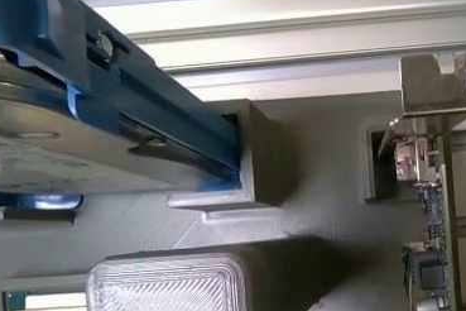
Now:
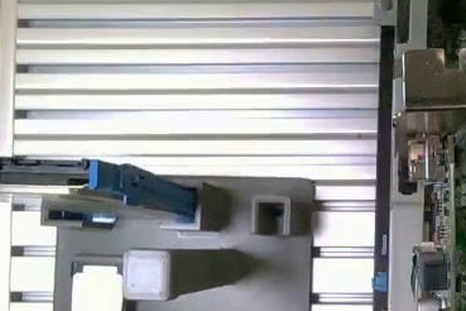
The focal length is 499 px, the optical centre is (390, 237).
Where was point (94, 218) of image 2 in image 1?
[38, 202]
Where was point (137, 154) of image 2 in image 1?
hidden
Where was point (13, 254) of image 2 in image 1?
out of view
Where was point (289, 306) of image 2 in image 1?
out of view
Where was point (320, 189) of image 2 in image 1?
hidden
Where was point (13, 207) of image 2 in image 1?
out of view
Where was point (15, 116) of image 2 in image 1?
out of view
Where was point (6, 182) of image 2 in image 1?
out of view
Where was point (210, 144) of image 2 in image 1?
[243, 44]
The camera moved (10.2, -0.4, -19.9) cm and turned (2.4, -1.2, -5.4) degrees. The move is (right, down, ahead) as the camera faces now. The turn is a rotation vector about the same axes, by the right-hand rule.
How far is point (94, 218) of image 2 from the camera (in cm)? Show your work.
In image 1: (38, 202)
Lens distortion: too large to triangulate
Depth ≈ 41.3 cm
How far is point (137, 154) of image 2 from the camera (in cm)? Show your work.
In image 1: hidden, so can't triangulate
Depth ≈ 43.2 cm
